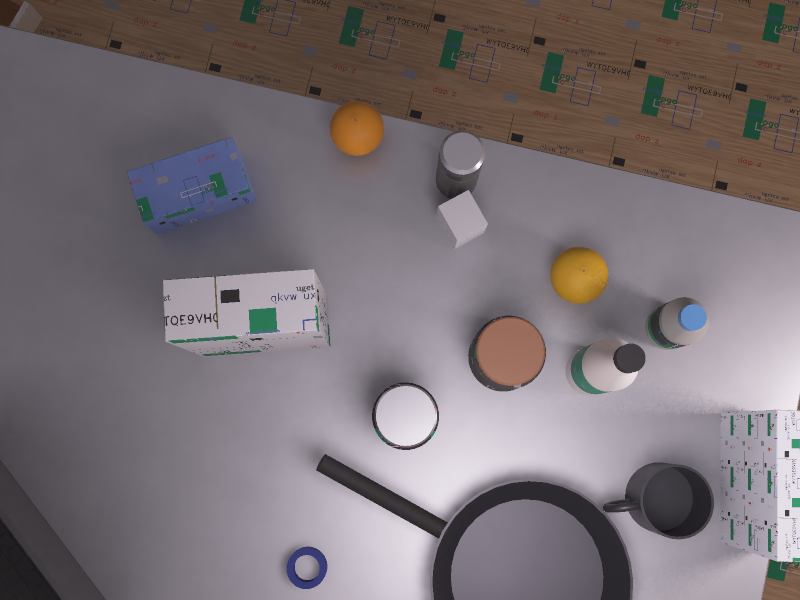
How far from the camera would you say pixel (555, 505) is?

The depth is 1.24 m.

How distant is the bottle located at (677, 323) from pixel (1, 485)?

Around 0.79 m.

Camera-to-jar located at (405, 416) range?

The depth is 1.14 m.

How far away from the viewer does the bottle located at (677, 323) sit?

It's 1.18 m away.

Let me know the depth of the box located at (191, 186).

I'd estimate 1.23 m.

